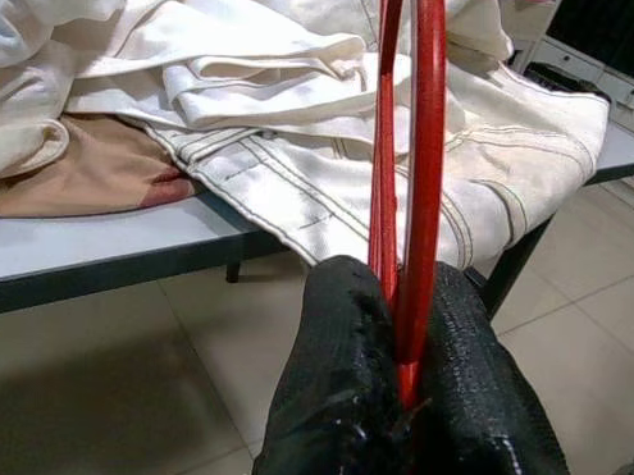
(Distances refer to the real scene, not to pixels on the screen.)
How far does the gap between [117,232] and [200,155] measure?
5.5 centimetres

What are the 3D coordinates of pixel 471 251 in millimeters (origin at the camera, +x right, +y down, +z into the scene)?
(78, 8, 255)

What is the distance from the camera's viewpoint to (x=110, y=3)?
0.773ft

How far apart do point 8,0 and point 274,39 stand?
13.6 centimetres

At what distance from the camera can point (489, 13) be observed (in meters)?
0.43

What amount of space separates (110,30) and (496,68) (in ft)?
1.28

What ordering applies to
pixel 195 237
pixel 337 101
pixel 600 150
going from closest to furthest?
pixel 195 237, pixel 337 101, pixel 600 150

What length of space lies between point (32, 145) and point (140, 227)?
5.3 cm

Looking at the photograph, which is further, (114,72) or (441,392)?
(114,72)

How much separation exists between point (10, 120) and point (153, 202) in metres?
0.06

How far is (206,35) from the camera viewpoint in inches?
11.20

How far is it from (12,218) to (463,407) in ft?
0.69

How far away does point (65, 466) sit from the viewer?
33.80 inches

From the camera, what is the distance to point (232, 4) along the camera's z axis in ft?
1.07

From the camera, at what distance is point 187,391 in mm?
994

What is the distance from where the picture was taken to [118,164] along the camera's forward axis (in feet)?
0.80

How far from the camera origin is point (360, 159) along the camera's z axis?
0.29 metres

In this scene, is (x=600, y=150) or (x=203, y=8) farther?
(x=600, y=150)

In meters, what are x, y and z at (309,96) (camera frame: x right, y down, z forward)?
(-0.004, -0.076, 0.285)

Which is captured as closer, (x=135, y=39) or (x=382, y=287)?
(x=382, y=287)

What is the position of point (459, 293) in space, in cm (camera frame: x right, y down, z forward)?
(2.1, 0.8, 7.5)

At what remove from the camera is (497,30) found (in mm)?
454

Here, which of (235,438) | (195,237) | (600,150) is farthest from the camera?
(235,438)
